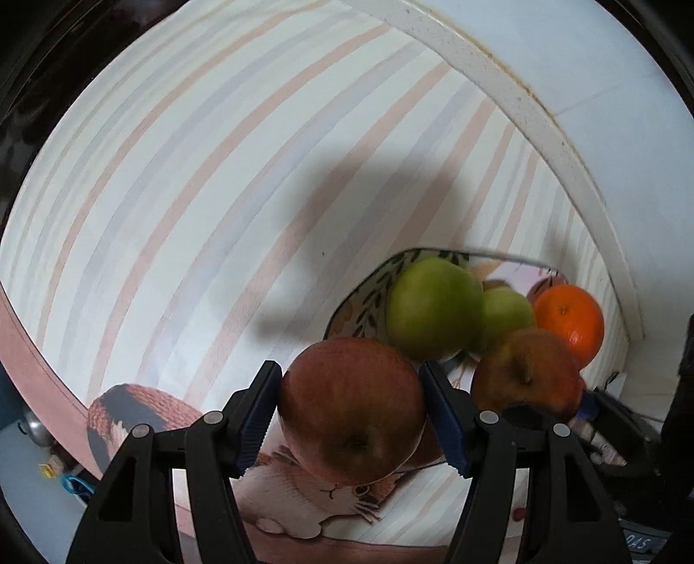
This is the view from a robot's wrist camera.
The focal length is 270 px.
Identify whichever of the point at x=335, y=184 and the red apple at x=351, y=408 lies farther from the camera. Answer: point at x=335, y=184
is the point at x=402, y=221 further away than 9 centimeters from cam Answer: Yep
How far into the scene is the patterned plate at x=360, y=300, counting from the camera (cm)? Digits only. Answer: 15.3
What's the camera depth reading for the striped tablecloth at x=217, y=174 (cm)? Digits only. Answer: 15.1
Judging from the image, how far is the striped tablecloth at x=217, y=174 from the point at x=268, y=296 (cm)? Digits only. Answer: 9.1
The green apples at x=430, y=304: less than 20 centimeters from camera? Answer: Yep
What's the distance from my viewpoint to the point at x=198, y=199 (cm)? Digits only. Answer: 14.8
